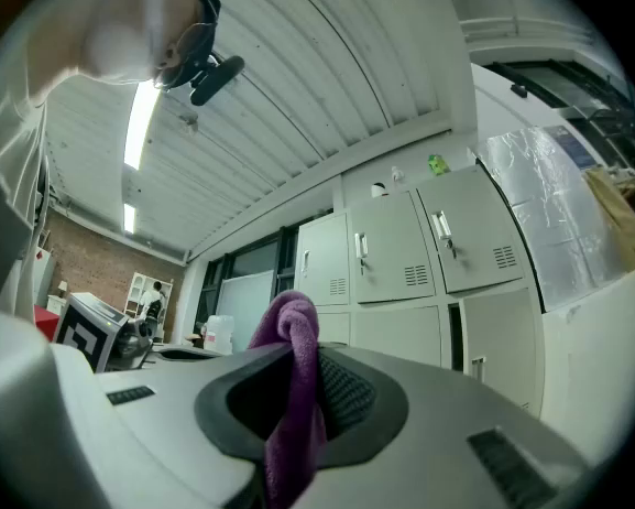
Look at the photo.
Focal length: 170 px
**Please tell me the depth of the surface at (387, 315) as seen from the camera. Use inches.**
~20 in

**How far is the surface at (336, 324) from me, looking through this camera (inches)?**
~24 in

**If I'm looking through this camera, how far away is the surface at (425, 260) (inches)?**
~20 in

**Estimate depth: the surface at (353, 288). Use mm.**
~614 mm

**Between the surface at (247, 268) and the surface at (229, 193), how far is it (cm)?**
~127 cm

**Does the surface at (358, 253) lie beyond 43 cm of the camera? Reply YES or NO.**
YES

